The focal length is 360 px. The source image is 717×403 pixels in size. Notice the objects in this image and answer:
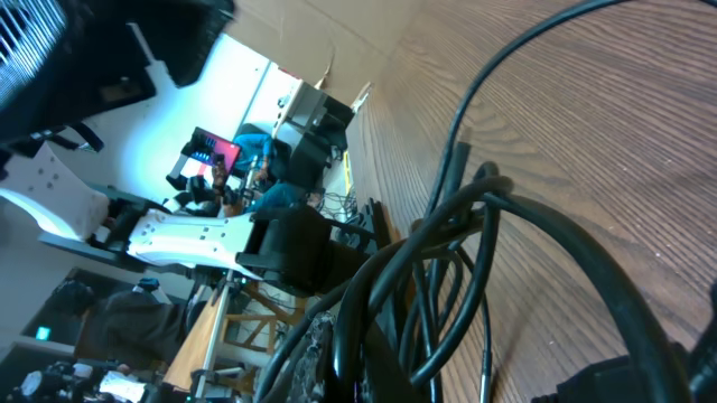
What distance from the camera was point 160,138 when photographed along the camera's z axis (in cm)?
358.3

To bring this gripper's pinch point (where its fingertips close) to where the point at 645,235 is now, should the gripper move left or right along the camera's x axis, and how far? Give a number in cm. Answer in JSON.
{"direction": "right", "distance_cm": 17.2}

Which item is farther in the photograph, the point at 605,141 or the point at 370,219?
the point at 370,219

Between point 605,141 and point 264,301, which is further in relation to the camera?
point 264,301

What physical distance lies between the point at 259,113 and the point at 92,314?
2236 millimetres

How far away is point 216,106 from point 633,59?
3.781 meters

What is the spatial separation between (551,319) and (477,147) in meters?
0.205

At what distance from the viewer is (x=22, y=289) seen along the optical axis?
3.648m

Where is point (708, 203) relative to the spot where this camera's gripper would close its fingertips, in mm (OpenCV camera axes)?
(189, -33, 98)

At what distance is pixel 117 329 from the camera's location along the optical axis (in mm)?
2316

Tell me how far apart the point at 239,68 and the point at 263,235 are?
11.815 feet

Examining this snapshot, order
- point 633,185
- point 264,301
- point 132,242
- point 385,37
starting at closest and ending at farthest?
1. point 633,185
2. point 132,242
3. point 385,37
4. point 264,301

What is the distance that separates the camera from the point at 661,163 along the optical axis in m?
0.221

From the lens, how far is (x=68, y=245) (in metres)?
0.391

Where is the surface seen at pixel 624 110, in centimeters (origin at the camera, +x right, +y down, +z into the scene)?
(19.3, -6.4, 25.8)

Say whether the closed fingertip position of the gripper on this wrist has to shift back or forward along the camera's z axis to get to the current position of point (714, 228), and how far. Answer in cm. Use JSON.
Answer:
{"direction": "forward", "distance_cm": 9.1}

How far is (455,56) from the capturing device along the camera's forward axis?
0.535 meters

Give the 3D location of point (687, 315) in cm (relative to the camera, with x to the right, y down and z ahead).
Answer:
(16.7, 5.8, 18.1)

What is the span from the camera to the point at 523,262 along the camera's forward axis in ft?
0.919

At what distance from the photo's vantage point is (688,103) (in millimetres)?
222

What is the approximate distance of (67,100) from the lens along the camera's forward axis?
18.5 centimetres

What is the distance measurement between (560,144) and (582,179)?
4.3cm

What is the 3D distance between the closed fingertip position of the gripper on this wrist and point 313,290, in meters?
0.292

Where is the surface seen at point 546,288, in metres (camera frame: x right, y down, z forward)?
(0.135, 0.062, 0.255)

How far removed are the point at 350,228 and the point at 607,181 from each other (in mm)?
291

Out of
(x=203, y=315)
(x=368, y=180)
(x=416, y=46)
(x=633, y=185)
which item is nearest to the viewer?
(x=633, y=185)
